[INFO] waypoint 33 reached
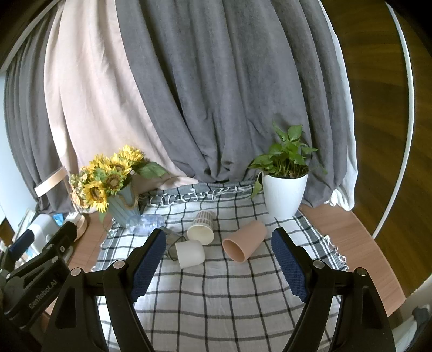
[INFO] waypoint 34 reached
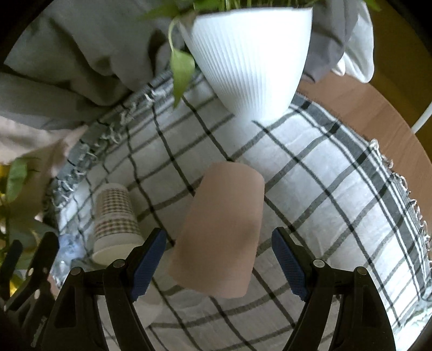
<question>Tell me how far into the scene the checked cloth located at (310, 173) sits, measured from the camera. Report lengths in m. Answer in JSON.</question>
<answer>{"result_m": 0.173}</answer>
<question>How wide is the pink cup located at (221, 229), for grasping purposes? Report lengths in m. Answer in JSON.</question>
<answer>{"result_m": 0.061}</answer>
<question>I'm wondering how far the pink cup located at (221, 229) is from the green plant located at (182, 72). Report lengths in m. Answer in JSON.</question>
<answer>{"result_m": 0.125}</answer>
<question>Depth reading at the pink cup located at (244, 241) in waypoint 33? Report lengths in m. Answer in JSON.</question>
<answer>{"result_m": 0.365}</answer>
